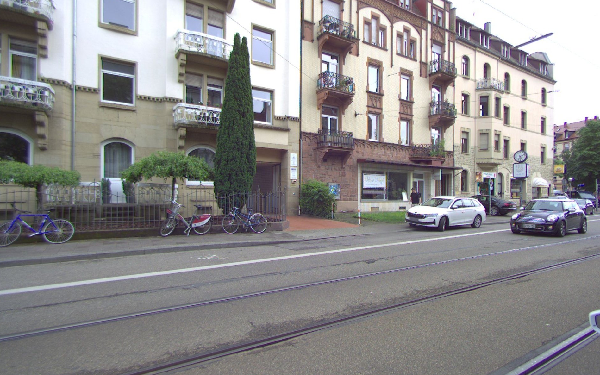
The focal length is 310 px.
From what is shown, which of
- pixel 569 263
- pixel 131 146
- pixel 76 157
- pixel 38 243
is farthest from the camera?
pixel 131 146

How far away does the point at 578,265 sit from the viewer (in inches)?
254

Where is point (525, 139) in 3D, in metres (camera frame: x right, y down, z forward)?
(26.12, -5.37, 35.99)

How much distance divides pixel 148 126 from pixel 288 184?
26.7 feet

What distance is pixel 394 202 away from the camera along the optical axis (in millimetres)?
24347

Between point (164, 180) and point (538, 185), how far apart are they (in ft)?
138

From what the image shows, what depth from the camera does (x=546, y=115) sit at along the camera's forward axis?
38916 millimetres

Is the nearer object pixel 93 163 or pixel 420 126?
pixel 93 163

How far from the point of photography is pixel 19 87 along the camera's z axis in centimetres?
1192

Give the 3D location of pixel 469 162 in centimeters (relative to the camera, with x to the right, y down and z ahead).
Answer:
(1626, -232, 2982)

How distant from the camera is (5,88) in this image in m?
11.6

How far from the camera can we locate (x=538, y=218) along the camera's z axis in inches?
483

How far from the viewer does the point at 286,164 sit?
19.1 metres

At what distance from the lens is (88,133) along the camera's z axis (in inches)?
556

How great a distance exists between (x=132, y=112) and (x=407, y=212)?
13682mm

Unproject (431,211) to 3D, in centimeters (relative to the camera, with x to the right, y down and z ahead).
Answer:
(581, 102, 1371)

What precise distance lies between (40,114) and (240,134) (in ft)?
25.9

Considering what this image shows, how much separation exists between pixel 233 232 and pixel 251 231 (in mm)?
660

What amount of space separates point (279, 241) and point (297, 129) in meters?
11.2

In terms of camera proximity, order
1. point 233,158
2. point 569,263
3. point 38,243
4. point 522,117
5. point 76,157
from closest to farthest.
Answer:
point 569,263
point 38,243
point 233,158
point 76,157
point 522,117

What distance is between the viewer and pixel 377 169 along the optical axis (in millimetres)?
25877

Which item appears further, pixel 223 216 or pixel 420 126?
pixel 420 126

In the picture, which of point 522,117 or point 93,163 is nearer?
point 93,163
